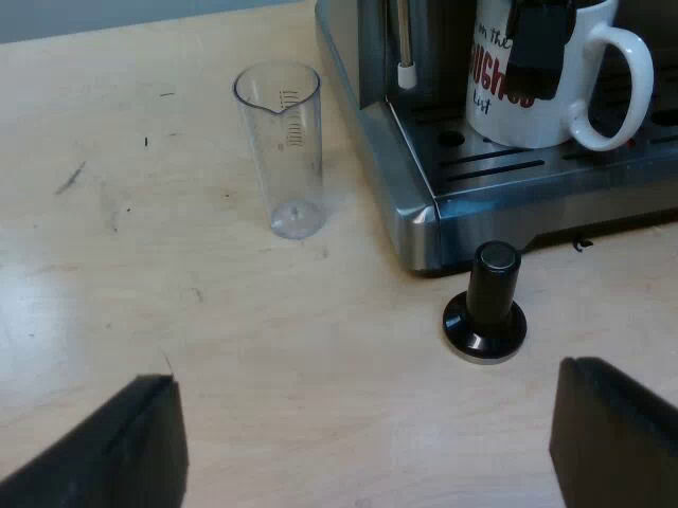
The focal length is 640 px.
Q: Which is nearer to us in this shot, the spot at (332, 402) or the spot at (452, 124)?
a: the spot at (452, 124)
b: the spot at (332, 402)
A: b
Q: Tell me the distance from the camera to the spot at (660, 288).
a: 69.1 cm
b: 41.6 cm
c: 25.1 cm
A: b
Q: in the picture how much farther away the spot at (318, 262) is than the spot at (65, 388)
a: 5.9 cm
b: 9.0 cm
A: a
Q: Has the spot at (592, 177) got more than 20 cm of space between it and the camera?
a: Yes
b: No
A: a
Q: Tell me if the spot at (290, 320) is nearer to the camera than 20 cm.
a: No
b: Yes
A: a
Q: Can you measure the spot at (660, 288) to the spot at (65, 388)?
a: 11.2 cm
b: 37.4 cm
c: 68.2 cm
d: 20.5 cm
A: b
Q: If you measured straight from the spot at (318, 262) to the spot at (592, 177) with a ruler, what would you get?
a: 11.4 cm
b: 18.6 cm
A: b
